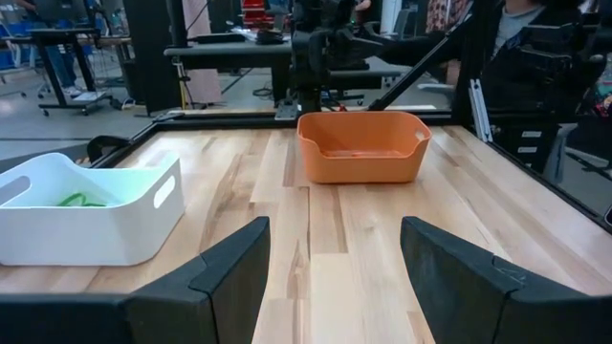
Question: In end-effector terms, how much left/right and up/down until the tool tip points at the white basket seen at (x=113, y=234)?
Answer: 20.9 centimetres to the left and 10.8 centimetres down.

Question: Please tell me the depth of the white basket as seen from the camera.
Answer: Looks like 31.1 centimetres.

